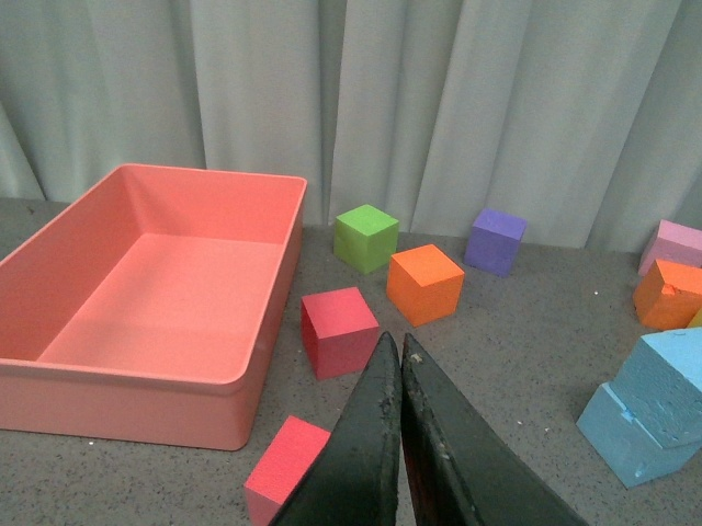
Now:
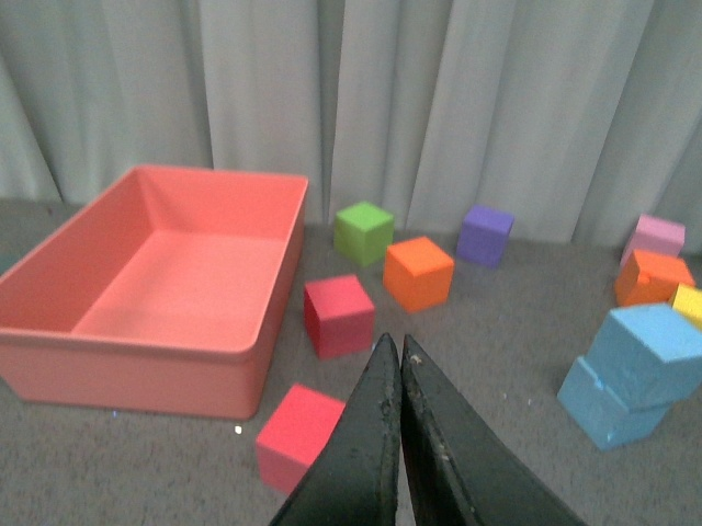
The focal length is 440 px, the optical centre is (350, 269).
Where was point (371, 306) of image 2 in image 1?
[374, 322]
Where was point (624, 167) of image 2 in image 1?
[645, 169]
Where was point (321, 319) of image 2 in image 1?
[320, 337]
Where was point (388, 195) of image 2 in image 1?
[393, 197]
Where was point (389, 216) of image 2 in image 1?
[394, 221]
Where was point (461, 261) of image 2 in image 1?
[470, 269]
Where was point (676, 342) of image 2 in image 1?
out of view
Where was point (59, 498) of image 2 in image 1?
out of view
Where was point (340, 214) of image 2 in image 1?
[341, 217]
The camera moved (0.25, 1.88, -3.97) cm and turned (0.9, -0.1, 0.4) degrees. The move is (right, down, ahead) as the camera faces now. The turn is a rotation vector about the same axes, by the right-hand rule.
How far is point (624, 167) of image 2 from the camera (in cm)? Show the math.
In image 1: (645, 169)
Lens distortion: small
Without the rotation = (645, 169) rotated by (-0.9, 0.1, -0.4) degrees = (644, 174)
Parallax in x = 644 - 624 = 20 px
Pixels from centre = 644 - 350 = 294 px
Depth = (focal length × move right - pixels from centre × move ahead) / parallax = (440 × 0.25 - 294 × (-3.97)) / 20 = (110 - (-1167.18)) / 20 = 1277.18 / 20 = 63.9 cm
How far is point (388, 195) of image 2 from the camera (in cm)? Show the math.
In image 1: (393, 197)
Lens distortion: small
Without the rotation = (393, 197) rotated by (-0.9, 0.1, -0.4) degrees = (393, 204)
Parallax in y = 204 - 195 = 9 px, too small to triangulate
Depth ≈ 69.6 cm
